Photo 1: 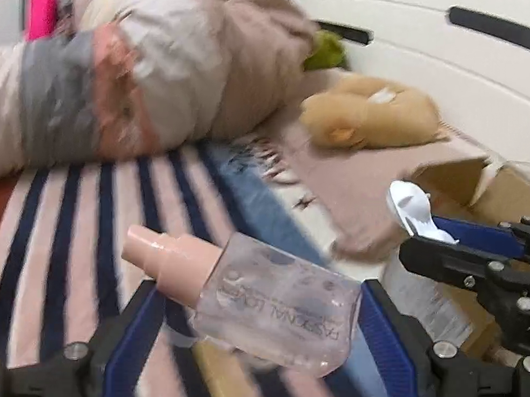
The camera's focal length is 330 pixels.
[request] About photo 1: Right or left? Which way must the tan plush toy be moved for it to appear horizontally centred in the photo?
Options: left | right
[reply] left
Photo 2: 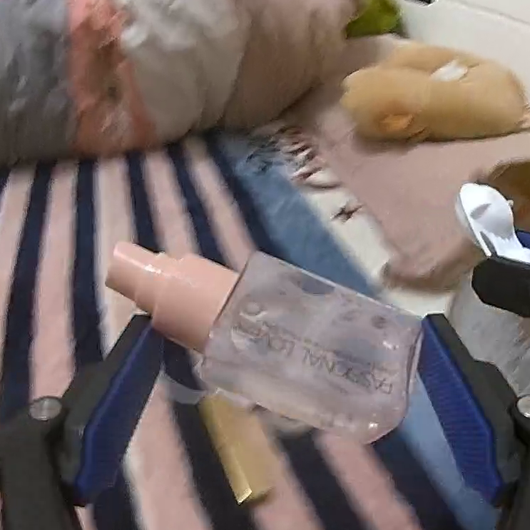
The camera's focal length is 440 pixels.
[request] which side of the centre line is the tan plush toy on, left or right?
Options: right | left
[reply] right
